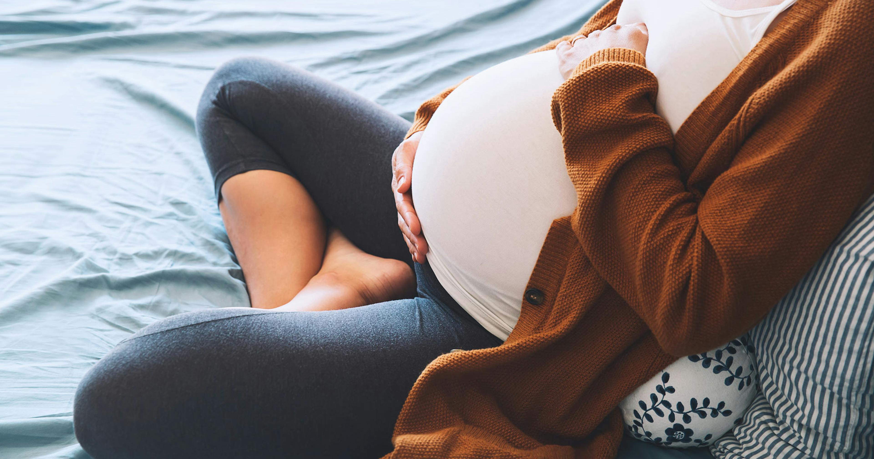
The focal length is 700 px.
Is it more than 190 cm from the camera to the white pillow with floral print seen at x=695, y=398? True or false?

False.

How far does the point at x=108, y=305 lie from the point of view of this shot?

106.2 cm.

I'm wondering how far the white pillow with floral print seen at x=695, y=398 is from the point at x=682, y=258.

18.3 cm.

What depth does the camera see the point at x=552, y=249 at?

81.5 cm.

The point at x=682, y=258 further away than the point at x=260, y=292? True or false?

False.

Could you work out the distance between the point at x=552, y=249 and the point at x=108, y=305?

68.6 cm.

